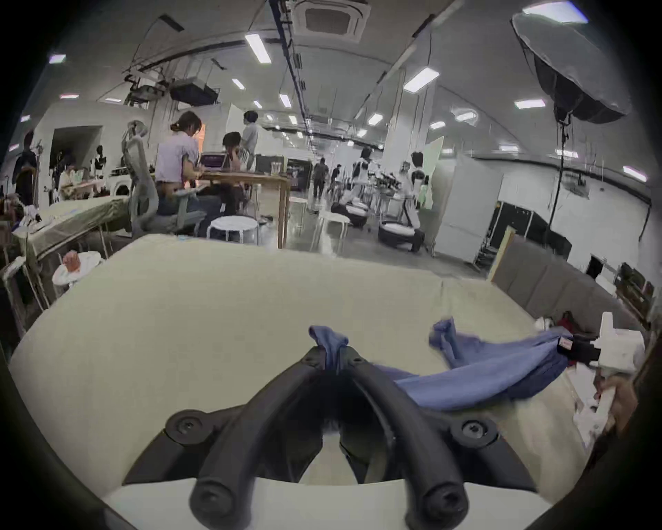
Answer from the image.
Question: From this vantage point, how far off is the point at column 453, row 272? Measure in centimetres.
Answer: about 251.6 cm

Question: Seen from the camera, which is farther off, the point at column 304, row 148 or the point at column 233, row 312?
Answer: the point at column 304, row 148

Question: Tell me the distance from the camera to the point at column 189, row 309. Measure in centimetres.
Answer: about 37.2 cm

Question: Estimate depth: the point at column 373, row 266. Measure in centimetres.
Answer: about 82.5 cm

